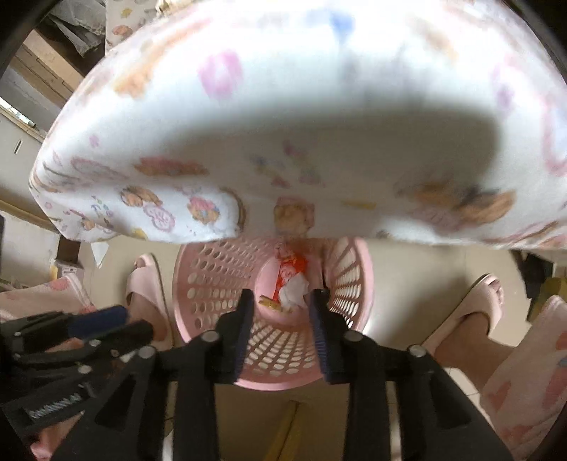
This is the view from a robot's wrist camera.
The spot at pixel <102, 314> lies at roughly 11.9cm from the camera.
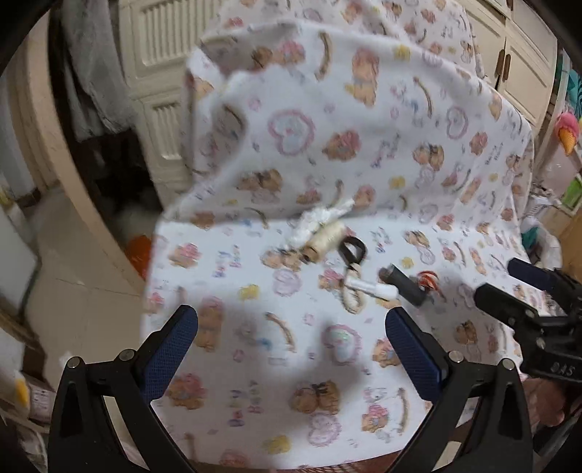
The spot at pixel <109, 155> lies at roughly 73.2cm from the camera.
